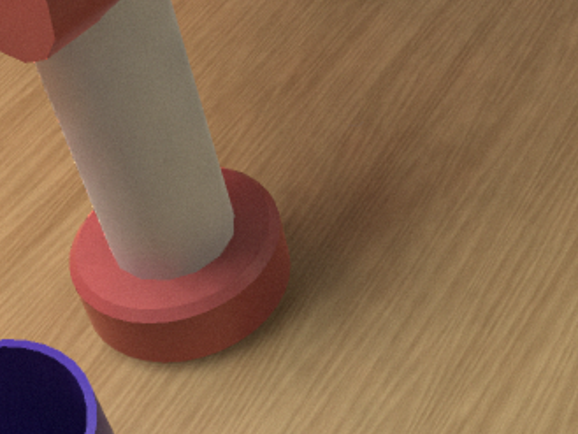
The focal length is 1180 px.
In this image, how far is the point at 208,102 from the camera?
25.49 inches

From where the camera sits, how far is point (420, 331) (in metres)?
0.515

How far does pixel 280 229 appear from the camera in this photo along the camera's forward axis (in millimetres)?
530

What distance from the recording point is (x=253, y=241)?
521 mm

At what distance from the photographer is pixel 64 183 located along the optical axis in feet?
2.040

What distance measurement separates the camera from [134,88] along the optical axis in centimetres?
44.2

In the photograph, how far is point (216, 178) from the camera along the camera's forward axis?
503 mm
